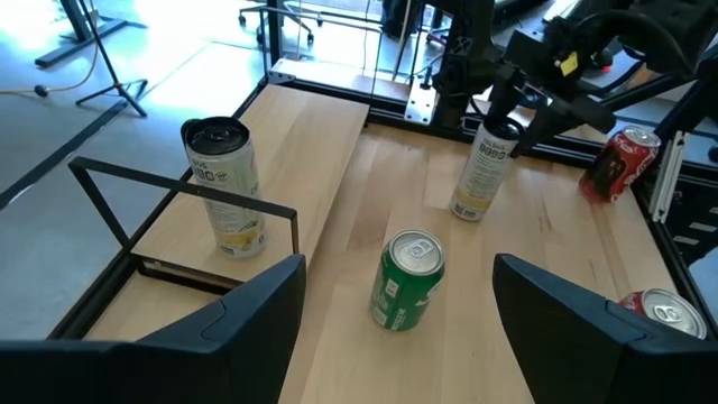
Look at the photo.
Quick one: fingertip distance to the tall white can at (482,168) in millimeters? 409
